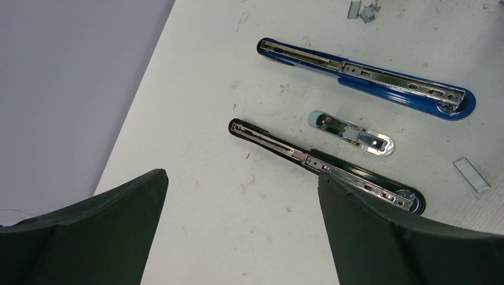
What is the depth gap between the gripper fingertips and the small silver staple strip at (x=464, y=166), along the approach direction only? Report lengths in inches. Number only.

3.1

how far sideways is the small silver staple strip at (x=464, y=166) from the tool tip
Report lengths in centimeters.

right 23.6

